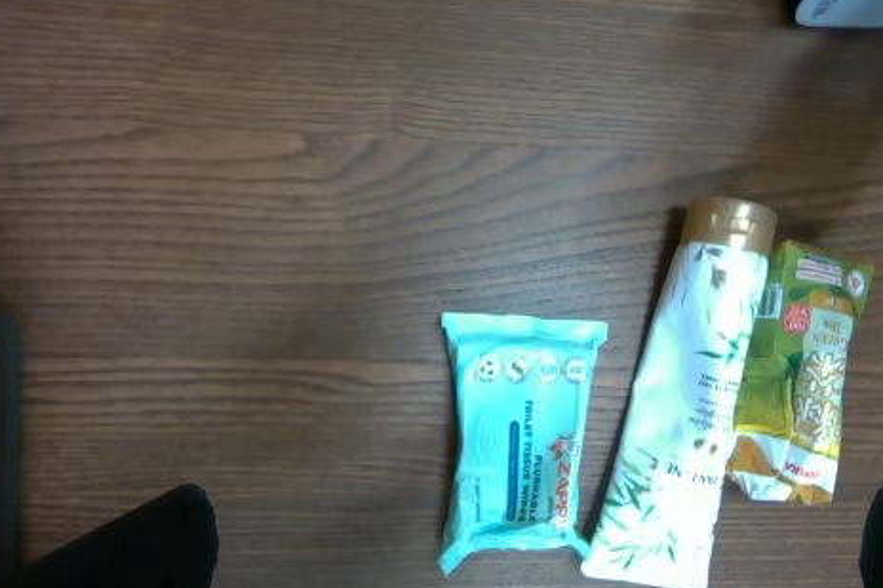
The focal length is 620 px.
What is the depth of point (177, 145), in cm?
32.5
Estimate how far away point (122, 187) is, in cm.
32.0
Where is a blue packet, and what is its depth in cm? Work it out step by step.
Position in the image: (522, 358)
Endpoints: (522, 549), (524, 317)
Size in the image = √((524 − 522)² + (549 − 317)²) = 232 px
Real size ≈ 11.7 cm
Depth = focal length × real size ÷ size in the image = 620 × 11.7 ÷ 232 = 31.3 cm
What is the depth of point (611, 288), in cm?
35.3
